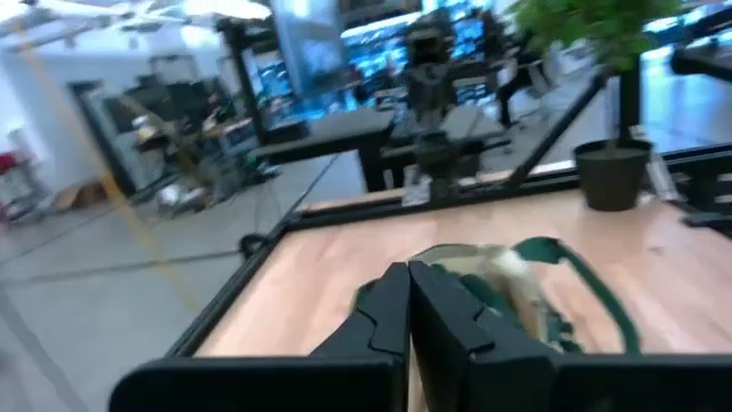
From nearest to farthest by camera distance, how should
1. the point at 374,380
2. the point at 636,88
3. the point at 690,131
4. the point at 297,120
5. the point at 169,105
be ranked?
the point at 374,380 < the point at 636,88 < the point at 297,120 < the point at 690,131 < the point at 169,105

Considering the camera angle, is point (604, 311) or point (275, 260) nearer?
point (604, 311)

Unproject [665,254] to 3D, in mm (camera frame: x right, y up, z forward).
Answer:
(389, -59, 481)

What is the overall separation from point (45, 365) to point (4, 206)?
397.5 cm

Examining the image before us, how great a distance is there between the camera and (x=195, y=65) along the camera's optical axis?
511.2cm

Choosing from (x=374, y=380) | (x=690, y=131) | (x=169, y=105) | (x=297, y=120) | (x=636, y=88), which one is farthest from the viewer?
(x=169, y=105)

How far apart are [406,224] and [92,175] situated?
232.87 inches

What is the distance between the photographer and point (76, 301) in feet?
9.270

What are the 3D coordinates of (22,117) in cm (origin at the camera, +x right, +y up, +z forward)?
(-435.6, 116.0, 460.5)

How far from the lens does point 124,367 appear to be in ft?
6.293

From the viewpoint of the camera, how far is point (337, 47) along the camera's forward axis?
4.807ft

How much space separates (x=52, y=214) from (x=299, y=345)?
639.2cm

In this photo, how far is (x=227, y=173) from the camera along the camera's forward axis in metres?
4.940

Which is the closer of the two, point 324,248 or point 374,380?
point 374,380

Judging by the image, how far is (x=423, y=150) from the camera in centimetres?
75.2

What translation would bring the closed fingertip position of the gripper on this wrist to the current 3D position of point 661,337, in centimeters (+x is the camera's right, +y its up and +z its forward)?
(28.0, -10.7, 25.4)

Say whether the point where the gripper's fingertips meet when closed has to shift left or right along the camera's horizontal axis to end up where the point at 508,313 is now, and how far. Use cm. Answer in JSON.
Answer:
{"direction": "right", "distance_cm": 8.6}

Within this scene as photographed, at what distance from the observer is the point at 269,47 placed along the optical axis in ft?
3.814

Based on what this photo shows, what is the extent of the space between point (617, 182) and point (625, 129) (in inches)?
5.15

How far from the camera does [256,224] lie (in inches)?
139.38

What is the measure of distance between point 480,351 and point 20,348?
130.15 inches

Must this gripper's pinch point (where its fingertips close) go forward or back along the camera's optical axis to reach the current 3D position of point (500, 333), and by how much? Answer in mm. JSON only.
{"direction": "back", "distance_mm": 46}

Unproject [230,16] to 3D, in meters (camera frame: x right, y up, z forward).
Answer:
(-0.415, 0.578, 1.101)

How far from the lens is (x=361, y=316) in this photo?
7.1 cm

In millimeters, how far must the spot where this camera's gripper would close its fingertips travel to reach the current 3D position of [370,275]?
502

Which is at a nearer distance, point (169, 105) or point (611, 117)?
point (611, 117)

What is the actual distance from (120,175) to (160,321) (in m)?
3.462
